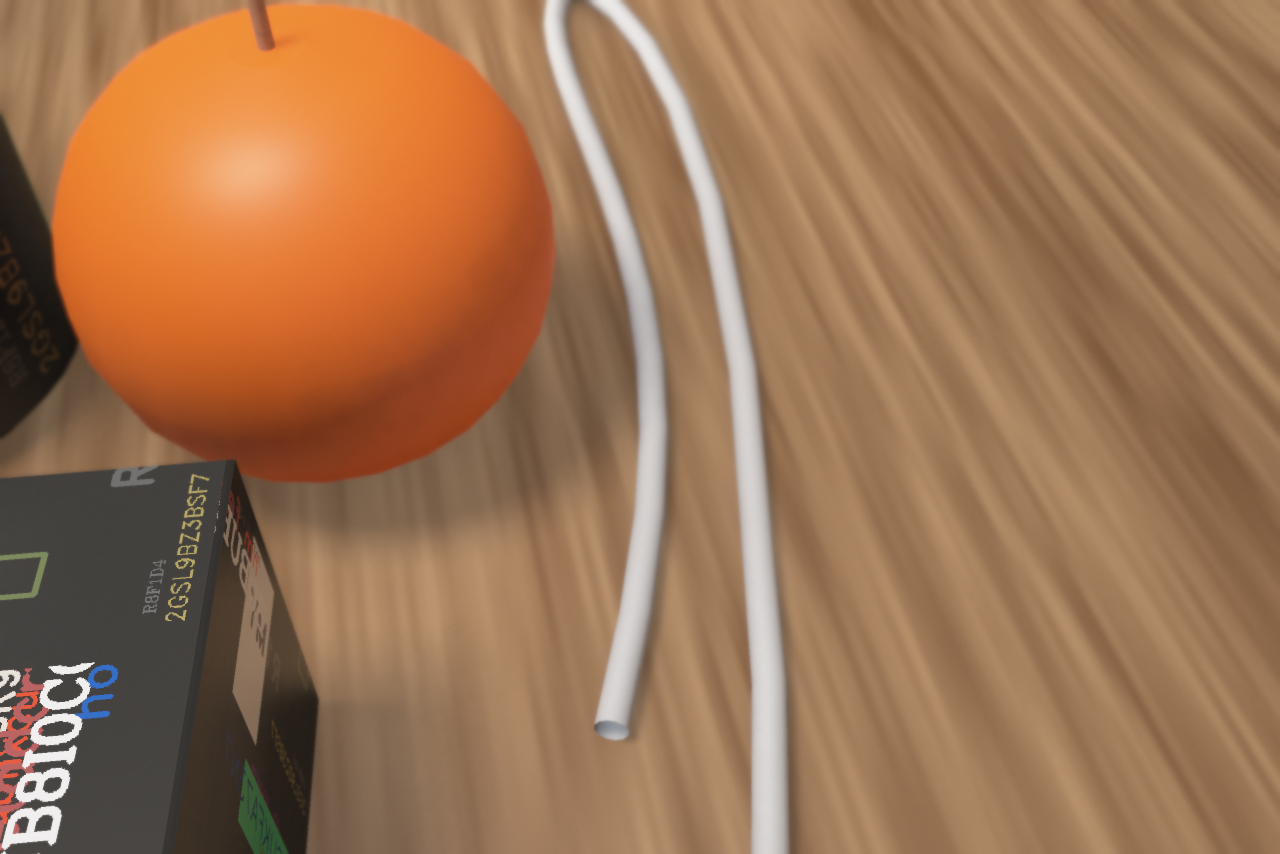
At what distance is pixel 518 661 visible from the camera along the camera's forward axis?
20.4 cm

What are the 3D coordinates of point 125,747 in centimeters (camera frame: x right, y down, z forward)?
(-5.1, 3.2, 13.2)

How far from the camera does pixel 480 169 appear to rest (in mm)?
194

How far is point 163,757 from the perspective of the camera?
131 millimetres

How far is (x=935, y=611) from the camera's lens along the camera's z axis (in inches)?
8.24

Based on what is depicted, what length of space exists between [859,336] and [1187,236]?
7.7cm

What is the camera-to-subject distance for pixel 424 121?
0.623 ft

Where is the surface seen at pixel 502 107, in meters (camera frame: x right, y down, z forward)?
(-0.022, -0.051, 0.209)

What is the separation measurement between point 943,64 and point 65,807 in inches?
10.46

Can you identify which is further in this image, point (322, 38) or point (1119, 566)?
point (1119, 566)

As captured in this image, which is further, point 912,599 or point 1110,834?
point 912,599

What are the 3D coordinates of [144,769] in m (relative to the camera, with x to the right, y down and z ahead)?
(-0.049, 0.034, 0.130)

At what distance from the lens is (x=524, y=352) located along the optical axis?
214 mm

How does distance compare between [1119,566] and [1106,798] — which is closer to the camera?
[1106,798]

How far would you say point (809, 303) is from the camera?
262mm

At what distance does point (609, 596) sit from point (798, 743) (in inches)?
1.53

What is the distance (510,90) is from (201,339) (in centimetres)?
15.4

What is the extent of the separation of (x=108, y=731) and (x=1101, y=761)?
134mm

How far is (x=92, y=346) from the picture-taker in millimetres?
197

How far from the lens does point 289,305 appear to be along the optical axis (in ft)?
0.595

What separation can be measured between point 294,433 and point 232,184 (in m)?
0.037
